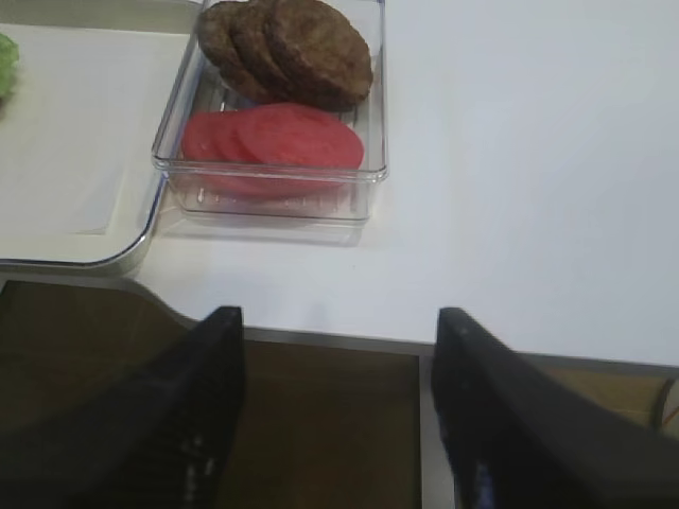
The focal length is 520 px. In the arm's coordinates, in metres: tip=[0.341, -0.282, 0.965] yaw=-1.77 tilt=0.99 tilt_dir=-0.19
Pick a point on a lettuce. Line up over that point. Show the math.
Lettuce: at (7, 47)
Spot straight below the gripper: (343, 474)
Offset right in the image ≈ -0.230 m
Offset up in the image ≈ 0.266 m
Image right, in the arm's axes = (cos(yaw), sin(yaw)) = (cos(-1.77), sin(-1.77)) = (-0.198, -0.980)
Image up, in the arm's axes = (-sin(yaw), cos(yaw)) = (0.980, -0.198)
Move = offset right × image right + offset up × image up = -0.230 × (-0.198, -0.980) + 0.266 × (0.980, -0.198) = (0.306, 0.173) m
Target = tip + move = (0.341, -0.282) + (0.306, 0.173) = (0.647, -0.109) m
Distance to move = √(0.306² + 0.173²) = 0.352 m
Lined up already (within 0.02 m)? 0.352 ≥ 0.02, so no
